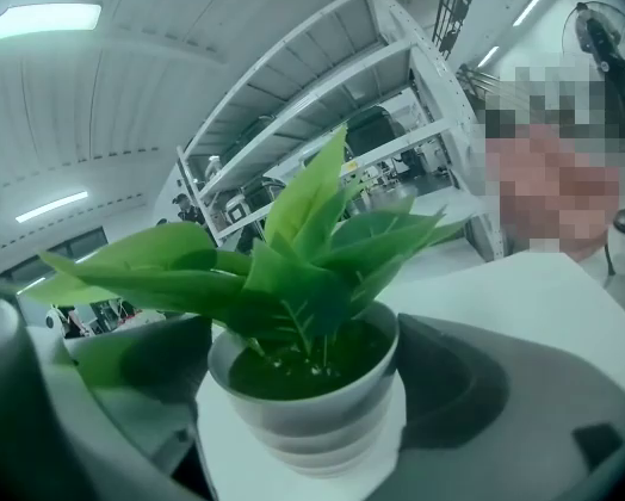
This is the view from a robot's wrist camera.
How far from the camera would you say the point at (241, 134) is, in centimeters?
110.0 centimeters.
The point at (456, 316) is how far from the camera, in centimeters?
16.6 centimeters.
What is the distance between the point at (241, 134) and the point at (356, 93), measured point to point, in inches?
33.6 inches.
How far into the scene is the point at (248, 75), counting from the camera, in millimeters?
758 millimeters.
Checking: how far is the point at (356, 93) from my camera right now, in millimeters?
832 millimeters.
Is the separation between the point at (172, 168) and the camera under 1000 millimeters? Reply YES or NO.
NO.
